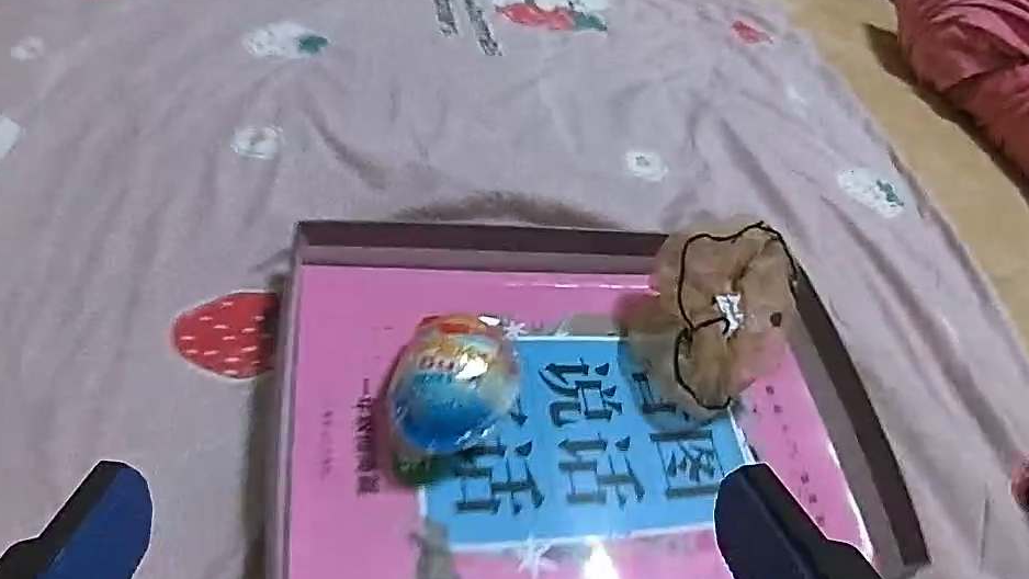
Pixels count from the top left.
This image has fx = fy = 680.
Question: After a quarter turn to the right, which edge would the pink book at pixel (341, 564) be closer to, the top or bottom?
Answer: top

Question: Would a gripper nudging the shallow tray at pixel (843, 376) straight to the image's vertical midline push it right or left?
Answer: left

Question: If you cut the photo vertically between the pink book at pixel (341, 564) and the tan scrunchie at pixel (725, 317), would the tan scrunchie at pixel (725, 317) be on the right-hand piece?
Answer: yes

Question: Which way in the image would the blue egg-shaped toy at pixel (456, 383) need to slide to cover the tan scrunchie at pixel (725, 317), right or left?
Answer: right

